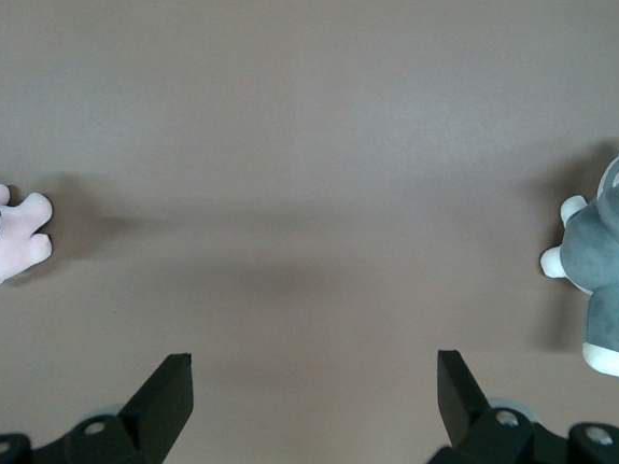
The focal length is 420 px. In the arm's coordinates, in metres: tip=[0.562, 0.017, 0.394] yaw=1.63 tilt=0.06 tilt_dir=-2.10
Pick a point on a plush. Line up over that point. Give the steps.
Plush: at (618, 235)
Going straight down, the gripper lands at: (346, 226)
Offset right in the picture ~ 0.299 m
Offset up in the picture ~ 0.000 m
Picture right, in the arm's axes = (cos(yaw), sin(yaw)) = (cos(1.63), sin(1.63)) = (-0.059, 0.998)
Picture up, in the arm's axes = (-sin(yaw), cos(yaw)) = (-0.998, -0.059)
Move = offset right * picture right + offset up * picture up = 0.299 * (-0.059, 0.998) + 0.000 * (-0.998, -0.059) = (-0.018, 0.298) m
Target = tip + move = (0.562, 0.017) + (-0.018, 0.298) = (0.544, 0.315) m
Length of the move = sqrt((-0.018)**2 + 0.298**2) = 0.299 m
Lined up to begin with (within 0.02 m)? 0.299 >= 0.02, so no
